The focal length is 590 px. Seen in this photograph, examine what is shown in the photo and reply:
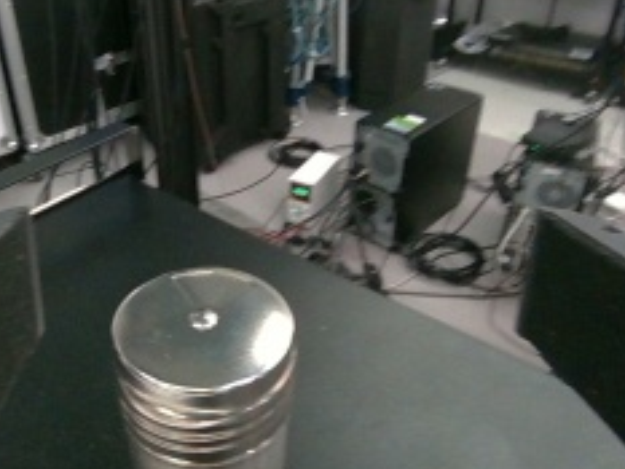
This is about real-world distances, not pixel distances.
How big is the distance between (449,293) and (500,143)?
91.4cm

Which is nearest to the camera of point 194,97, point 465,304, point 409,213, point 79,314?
point 79,314

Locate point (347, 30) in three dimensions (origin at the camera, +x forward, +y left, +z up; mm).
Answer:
(2304, -132, 806)

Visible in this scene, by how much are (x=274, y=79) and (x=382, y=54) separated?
1.600ft

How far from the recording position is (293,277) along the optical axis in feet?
0.89

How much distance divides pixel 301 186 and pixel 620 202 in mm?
966

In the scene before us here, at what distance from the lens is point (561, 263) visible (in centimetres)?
9.5

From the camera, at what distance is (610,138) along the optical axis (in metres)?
2.12

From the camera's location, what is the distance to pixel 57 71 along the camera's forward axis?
5.754 feet

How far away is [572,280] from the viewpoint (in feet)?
0.30

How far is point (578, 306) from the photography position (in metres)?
0.09

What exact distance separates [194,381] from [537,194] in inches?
58.14

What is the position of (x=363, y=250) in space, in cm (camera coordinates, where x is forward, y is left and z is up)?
(168.2, -13.5, -4.3)

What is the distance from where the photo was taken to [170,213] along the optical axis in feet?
1.01

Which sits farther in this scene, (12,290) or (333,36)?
(333,36)

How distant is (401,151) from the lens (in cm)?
150.5

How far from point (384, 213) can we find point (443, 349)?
139.6cm

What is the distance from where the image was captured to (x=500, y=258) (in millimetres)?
1592

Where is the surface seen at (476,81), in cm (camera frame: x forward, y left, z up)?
(279.0, -74.1, 70.9)

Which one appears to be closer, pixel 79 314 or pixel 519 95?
pixel 79 314

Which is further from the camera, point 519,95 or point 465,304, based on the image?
point 519,95

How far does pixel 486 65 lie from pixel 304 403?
2.94m

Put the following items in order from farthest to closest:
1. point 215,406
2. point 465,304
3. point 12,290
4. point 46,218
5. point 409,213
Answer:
1. point 409,213
2. point 465,304
3. point 46,218
4. point 215,406
5. point 12,290
